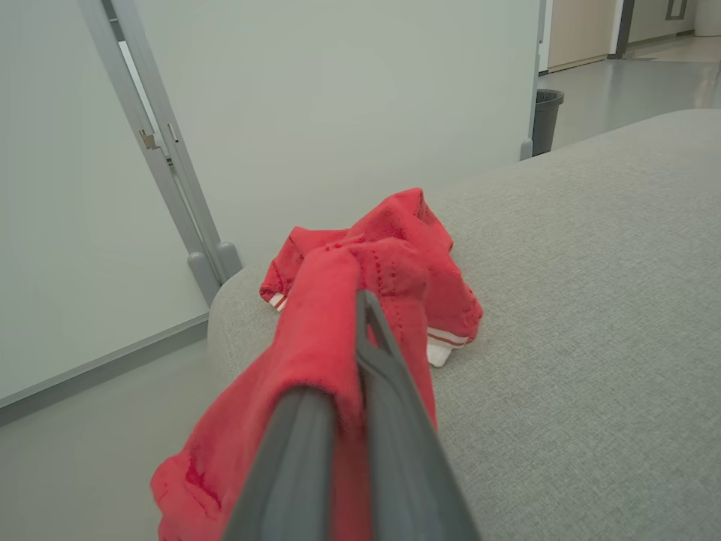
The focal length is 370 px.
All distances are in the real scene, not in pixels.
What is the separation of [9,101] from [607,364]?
85.7 cm

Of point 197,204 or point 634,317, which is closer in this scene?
point 634,317

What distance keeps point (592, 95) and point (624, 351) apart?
2.940 meters

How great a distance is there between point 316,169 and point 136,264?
44.2 centimetres

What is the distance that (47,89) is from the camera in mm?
555

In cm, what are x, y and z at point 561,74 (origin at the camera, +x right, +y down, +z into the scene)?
(171.1, -166.8, 319.1)

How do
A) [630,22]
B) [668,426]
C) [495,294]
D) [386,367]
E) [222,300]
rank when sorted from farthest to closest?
[630,22], [222,300], [495,294], [668,426], [386,367]

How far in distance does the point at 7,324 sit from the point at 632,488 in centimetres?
95.1

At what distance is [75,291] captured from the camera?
0.697m

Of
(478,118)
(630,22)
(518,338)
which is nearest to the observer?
(518,338)

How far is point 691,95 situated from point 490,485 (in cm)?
311.6

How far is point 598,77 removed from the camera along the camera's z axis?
9.664ft

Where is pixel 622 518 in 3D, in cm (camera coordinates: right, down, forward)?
(14.0, 13.2, 19.8)

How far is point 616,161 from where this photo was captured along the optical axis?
1.822ft

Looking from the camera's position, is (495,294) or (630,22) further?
(630,22)

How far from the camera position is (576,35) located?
305.7 centimetres

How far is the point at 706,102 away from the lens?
2.155m

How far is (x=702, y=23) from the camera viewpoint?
3594 mm

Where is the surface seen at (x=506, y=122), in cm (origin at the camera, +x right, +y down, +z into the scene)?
(41.7, -42.2, 107.3)

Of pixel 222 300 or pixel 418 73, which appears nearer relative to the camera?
pixel 222 300

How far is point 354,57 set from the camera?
783mm

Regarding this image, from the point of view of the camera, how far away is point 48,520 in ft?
1.843

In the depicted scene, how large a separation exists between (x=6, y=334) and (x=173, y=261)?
344 mm
